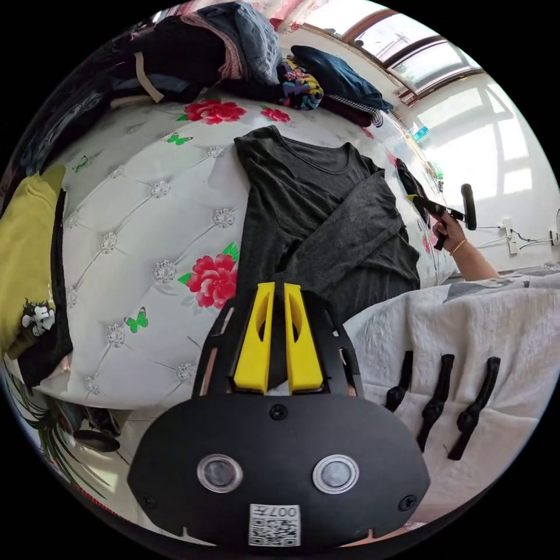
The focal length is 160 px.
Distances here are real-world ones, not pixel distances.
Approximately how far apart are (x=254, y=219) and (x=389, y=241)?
357 millimetres

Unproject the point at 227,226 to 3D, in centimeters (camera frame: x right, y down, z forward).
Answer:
(-8.6, -9.1, 24.1)

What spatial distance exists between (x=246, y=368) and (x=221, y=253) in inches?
8.01

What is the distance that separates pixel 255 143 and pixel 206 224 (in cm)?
16.9

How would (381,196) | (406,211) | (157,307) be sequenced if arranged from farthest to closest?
(406,211), (381,196), (157,307)

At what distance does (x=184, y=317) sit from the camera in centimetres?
20.4

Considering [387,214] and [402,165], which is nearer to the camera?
[387,214]

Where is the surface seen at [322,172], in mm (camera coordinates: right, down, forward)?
(95, -258, 322)

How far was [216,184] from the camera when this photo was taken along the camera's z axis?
23.8 cm

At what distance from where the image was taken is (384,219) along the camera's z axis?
371mm

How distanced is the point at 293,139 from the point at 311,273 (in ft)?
1.141

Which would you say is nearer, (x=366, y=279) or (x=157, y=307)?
(x=157, y=307)

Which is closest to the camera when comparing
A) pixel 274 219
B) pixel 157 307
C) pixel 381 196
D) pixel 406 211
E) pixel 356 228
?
pixel 157 307

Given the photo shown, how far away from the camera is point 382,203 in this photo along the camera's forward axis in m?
0.381

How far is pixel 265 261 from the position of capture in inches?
9.49

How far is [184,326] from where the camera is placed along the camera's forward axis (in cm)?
20.2

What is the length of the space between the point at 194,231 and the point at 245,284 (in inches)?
4.50

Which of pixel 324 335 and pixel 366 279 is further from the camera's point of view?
pixel 366 279

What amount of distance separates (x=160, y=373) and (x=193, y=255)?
182 mm

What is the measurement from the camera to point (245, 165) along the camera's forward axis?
241 millimetres

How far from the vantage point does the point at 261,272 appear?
237 mm

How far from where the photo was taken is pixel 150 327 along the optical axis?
0.182 meters

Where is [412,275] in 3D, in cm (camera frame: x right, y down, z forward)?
(39.5, -2.7, 40.2)
